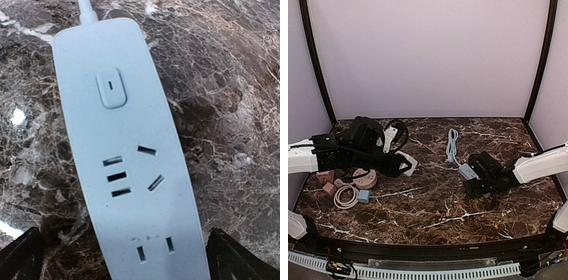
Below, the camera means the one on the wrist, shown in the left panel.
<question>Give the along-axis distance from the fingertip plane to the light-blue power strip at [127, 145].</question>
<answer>Approximately 0.009 meters.</answer>
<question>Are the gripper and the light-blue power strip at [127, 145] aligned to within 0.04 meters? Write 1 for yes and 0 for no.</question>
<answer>0</answer>
